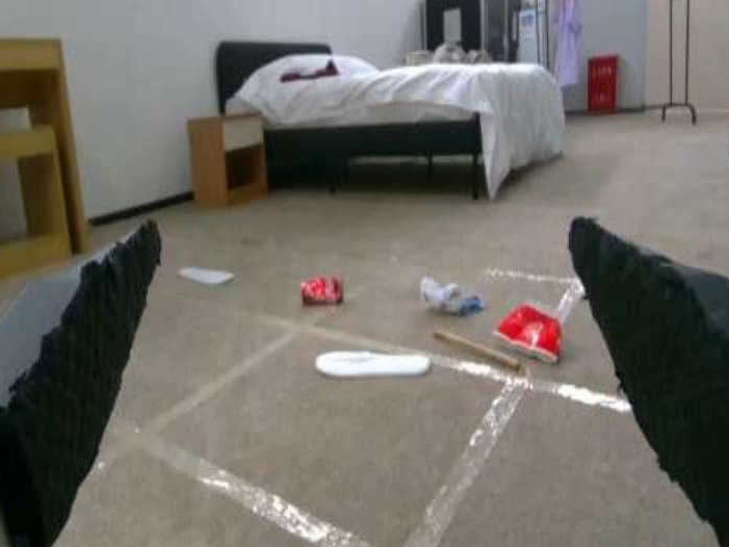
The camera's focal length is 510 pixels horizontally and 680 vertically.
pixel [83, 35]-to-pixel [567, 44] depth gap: 7 ft.
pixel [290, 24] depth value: 14 ft.
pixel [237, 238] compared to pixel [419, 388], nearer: Pixel [419, 388].
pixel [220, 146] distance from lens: 10 ft.
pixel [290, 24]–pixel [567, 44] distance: 9 ft.
